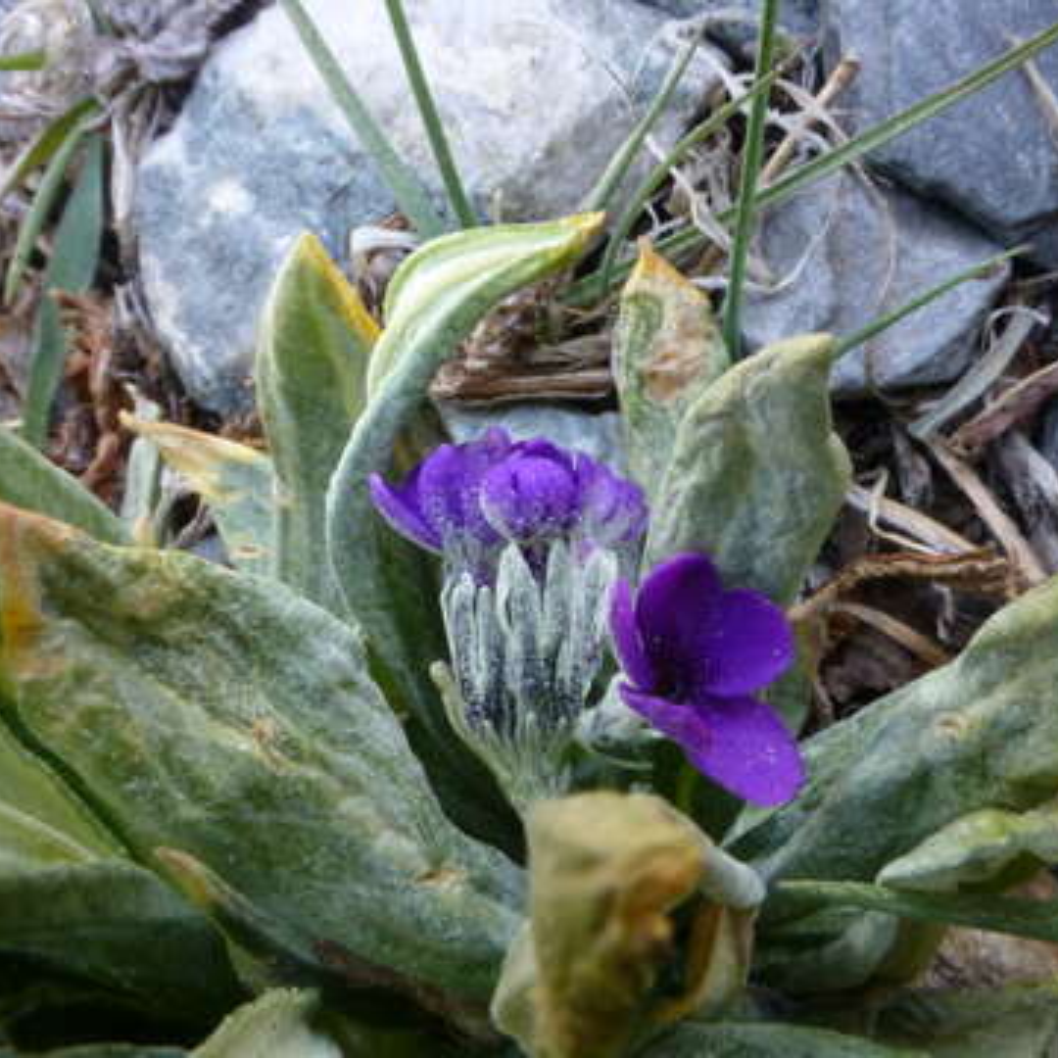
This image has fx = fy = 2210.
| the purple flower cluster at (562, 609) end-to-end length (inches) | 1.7 |
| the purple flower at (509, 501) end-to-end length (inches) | 0.9 |
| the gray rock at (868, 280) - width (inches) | 1.0 |
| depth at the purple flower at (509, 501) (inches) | 7.1 |
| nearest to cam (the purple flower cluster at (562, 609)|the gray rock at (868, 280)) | purple flower cluster |
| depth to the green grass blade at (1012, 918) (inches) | 7.0 |
